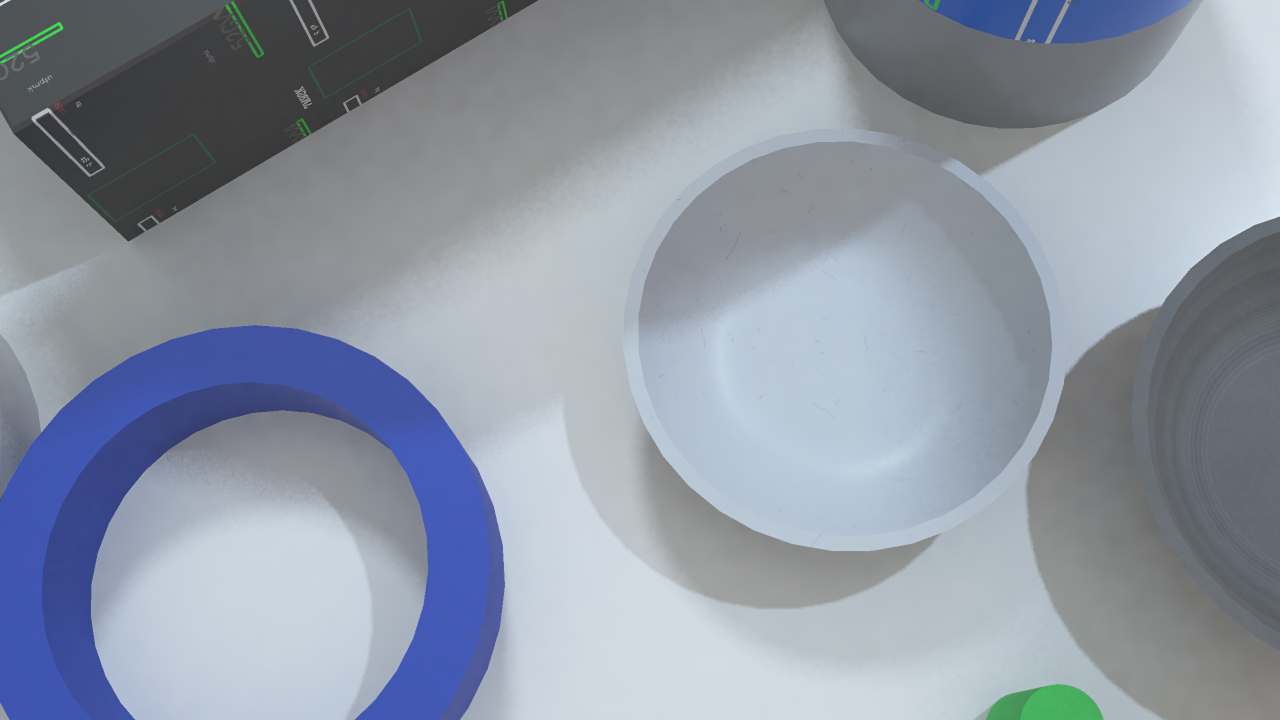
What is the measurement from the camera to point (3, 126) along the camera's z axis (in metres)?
0.332

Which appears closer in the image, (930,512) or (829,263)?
(930,512)

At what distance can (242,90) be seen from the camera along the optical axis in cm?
29.8

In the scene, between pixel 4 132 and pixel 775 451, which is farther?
pixel 4 132

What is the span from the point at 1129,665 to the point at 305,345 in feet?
0.593

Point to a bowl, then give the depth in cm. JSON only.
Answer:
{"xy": [845, 339], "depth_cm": 30.8}

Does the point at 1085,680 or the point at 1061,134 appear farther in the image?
the point at 1061,134

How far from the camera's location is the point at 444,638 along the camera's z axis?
0.273 meters

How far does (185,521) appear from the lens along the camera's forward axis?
0.305m

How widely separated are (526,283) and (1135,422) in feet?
0.432

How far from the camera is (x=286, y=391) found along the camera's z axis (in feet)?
0.963

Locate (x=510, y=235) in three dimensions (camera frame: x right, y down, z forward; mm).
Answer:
(-29, -28, 321)

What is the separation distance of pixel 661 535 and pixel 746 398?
1.35 inches

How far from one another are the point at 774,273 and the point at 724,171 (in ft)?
0.089

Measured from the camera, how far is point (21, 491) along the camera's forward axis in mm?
284

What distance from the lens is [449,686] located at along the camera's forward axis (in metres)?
0.271

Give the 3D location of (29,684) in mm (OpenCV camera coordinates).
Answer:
(-117, 62, 273)

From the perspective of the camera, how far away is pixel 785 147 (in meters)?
0.300
